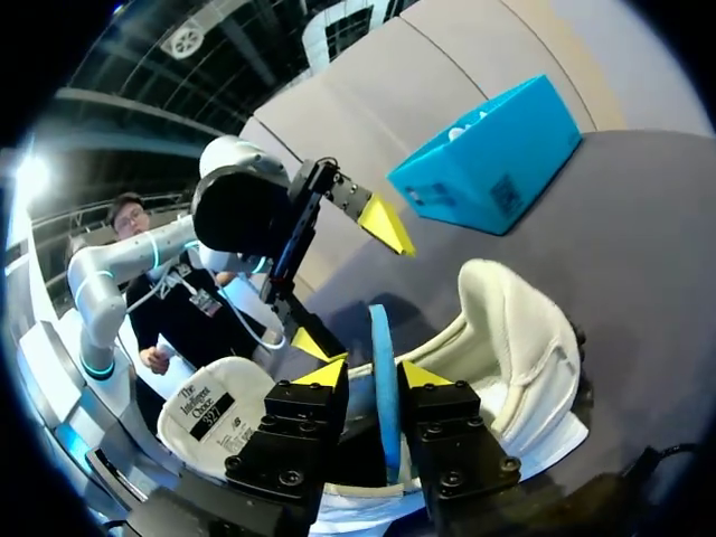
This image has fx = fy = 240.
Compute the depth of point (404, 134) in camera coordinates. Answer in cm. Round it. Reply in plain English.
Point (404, 134) has a depth from the camera of 152 cm.
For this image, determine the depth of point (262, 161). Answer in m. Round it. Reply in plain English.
The distance between the lens and point (262, 161) is 0.22 m.
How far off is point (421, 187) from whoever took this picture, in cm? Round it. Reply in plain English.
The estimated depth of point (421, 187) from the camera is 42 cm.
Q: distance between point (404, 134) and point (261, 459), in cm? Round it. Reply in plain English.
Point (404, 134) and point (261, 459) sit about 185 cm from each other.
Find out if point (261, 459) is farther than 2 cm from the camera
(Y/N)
Y
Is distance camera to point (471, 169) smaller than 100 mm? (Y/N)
N
